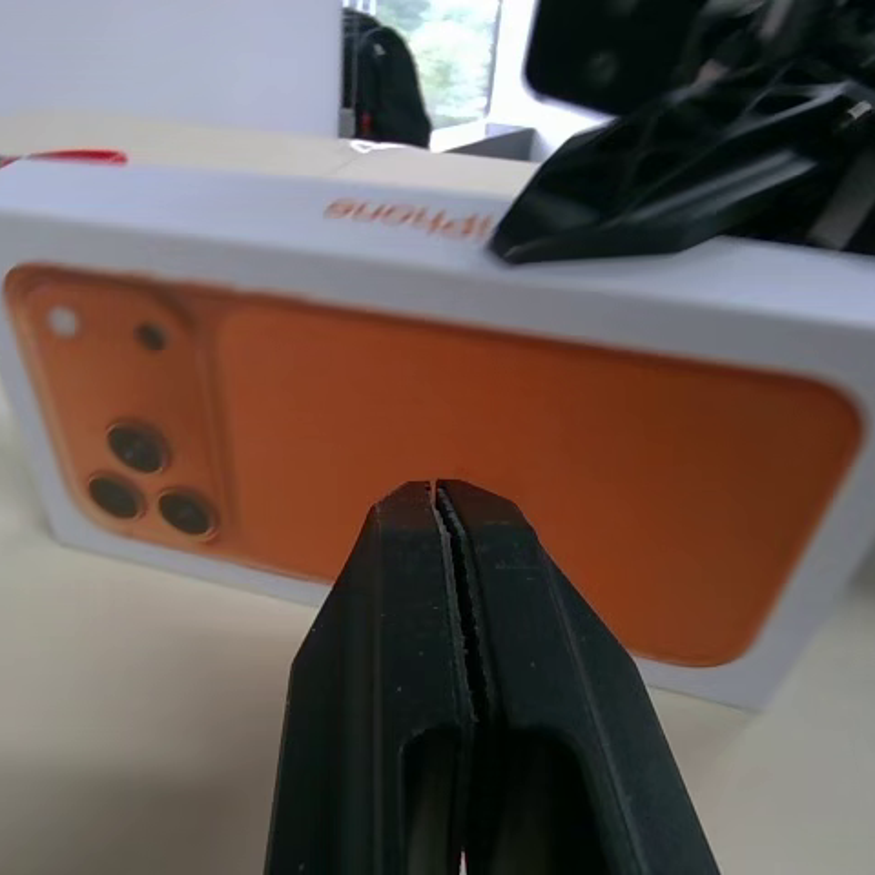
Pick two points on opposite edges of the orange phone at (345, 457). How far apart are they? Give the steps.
Physical size ≈ 15.7 cm
Opposite edges: (42, 409), (811, 532)
Size in pixels = √((811 - 42)² + (532 - 409)²) = 779 px
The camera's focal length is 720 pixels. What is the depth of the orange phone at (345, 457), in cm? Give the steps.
Depth = focal length · physical size / size in pixels = 720 · 15.7 / 779 = 14.5 cm
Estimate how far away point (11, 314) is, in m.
0.149
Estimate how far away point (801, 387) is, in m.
0.110
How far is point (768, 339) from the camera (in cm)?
10.7
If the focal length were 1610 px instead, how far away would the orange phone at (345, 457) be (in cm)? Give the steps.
Depth = focal length · physical size / size in pixels = 1610 · 15.7 / 779 = 32.4 cm
